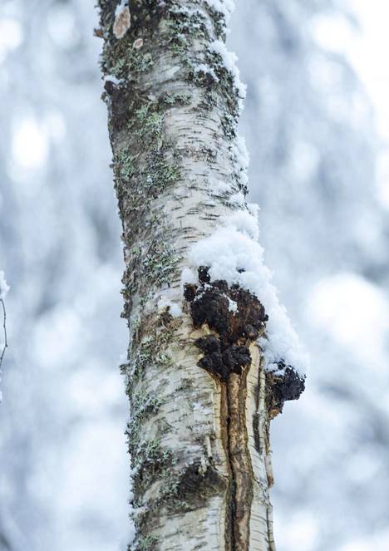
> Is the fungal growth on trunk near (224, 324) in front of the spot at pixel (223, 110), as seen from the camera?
Yes.
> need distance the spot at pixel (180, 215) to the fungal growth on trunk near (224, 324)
209 millimeters.
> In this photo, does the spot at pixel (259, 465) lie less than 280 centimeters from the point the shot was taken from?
Yes.
